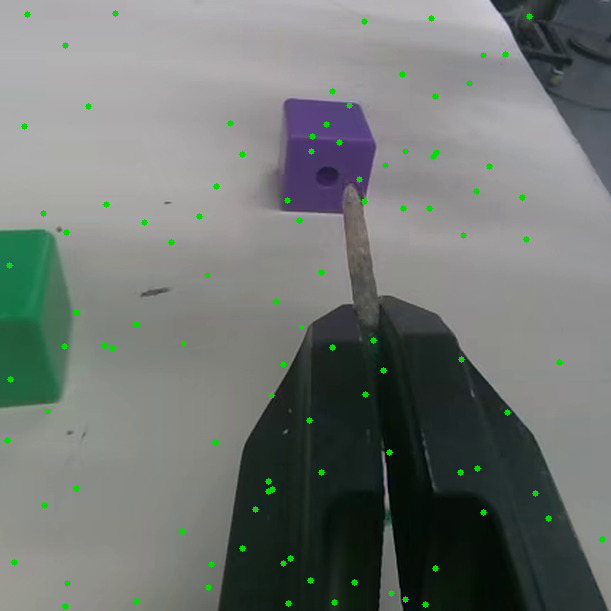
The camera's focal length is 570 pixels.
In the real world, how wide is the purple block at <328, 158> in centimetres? 2.9 cm
